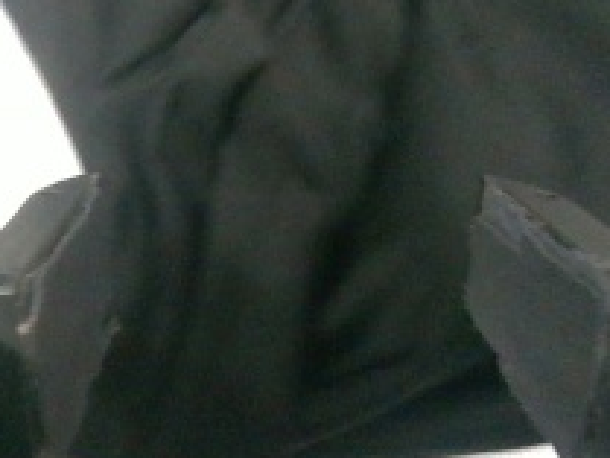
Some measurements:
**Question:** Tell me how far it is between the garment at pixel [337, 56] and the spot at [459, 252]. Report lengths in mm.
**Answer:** 69 millimeters

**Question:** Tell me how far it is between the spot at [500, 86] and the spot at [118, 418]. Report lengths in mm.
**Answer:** 138 millimeters

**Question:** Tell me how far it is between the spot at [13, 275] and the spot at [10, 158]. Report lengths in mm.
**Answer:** 125 millimeters

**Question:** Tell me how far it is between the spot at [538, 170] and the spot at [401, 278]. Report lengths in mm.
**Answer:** 50 millimeters

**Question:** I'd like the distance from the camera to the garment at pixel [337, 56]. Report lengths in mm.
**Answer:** 189 millimeters

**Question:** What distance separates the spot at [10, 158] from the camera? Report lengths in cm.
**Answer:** 17.6 centimeters

